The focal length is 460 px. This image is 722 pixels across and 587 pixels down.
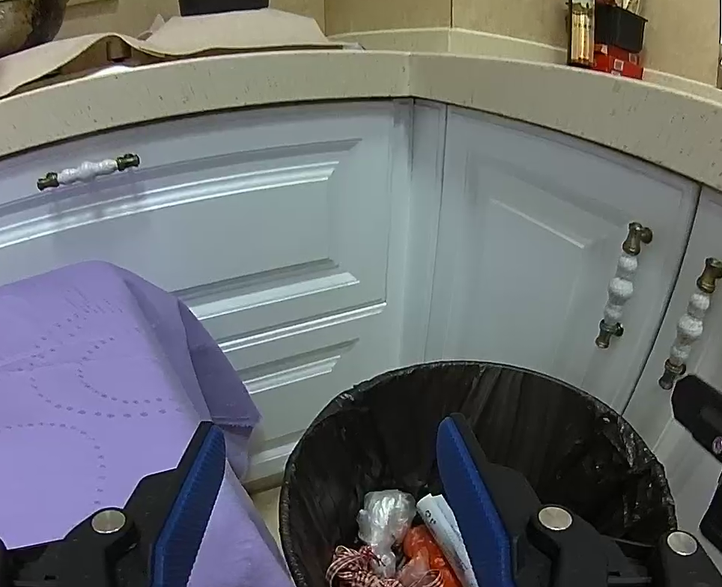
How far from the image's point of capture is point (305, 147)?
0.548 metres

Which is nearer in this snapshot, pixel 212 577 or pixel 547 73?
pixel 212 577

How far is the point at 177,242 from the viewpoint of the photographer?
1.728 feet

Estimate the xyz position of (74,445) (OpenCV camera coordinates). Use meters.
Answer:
(-0.147, 0.077, 0.194)

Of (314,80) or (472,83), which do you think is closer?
(472,83)

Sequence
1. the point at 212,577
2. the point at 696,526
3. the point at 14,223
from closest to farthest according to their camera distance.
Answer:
the point at 212,577
the point at 696,526
the point at 14,223

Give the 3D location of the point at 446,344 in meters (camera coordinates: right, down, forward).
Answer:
(0.128, 0.074, 0.675)

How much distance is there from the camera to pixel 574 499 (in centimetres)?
34.0

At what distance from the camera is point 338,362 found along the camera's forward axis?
0.743 meters

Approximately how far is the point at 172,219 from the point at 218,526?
0.423 meters

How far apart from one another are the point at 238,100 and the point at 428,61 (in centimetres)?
23.1

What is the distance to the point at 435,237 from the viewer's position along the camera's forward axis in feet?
2.089

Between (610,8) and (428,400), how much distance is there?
0.744m

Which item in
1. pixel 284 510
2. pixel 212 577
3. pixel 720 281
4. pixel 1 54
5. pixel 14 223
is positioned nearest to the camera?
pixel 212 577

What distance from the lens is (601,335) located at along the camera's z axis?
1.223ft

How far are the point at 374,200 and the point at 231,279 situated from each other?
0.733 ft

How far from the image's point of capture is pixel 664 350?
338mm

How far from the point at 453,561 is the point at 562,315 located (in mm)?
266

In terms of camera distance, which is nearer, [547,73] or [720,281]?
[720,281]

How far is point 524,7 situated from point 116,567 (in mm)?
889

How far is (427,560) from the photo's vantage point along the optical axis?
1.095 ft

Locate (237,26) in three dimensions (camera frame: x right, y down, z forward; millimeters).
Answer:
(-172, -391, 570)

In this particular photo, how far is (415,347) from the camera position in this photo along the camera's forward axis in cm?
75.9
